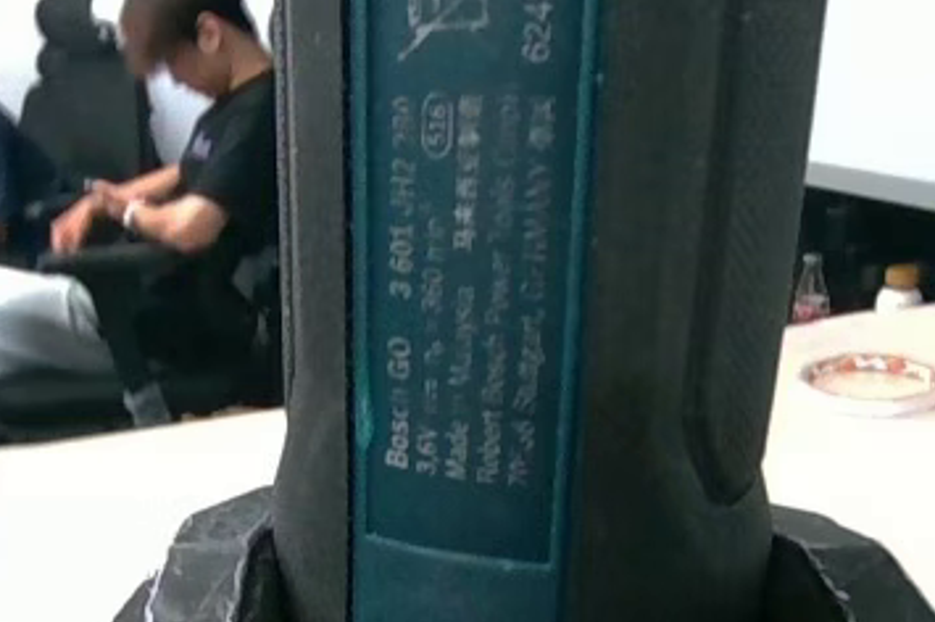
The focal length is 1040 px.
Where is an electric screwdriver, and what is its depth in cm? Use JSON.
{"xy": [562, 43], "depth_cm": 5.9}
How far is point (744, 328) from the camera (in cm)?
6.5
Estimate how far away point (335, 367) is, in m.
0.067
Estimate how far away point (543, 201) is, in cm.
6.0
